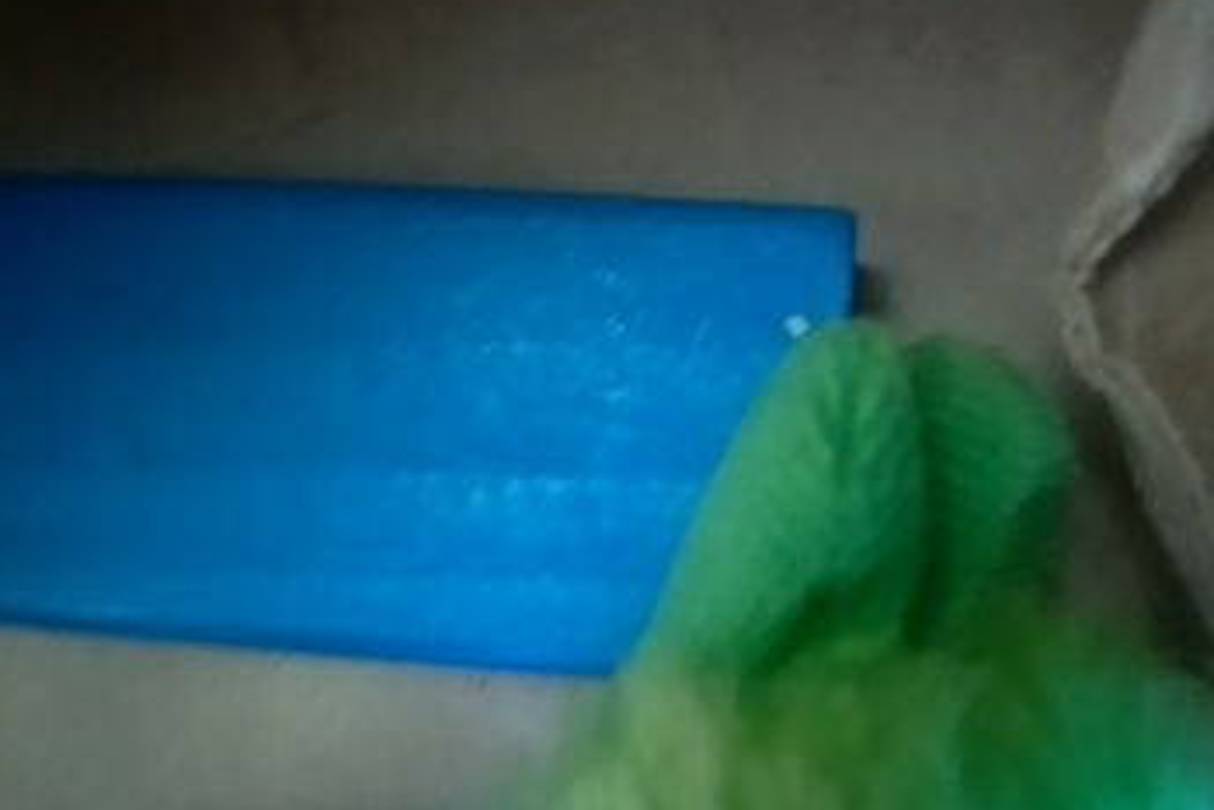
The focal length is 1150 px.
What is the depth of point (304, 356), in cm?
6.9
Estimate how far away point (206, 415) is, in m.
0.07
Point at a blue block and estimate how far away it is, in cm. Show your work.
Pixel: (297, 418)
Edge pixels: (358, 652), (380, 190)
Span in the image = √((380 - 358)² + (652 - 190)²) = 463 px
True span ≈ 2.8 cm
Distance from the camera = focal length · true span / span in the image = 1150 · 2.8 / 463 = 7.0 cm
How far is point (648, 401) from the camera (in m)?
0.07
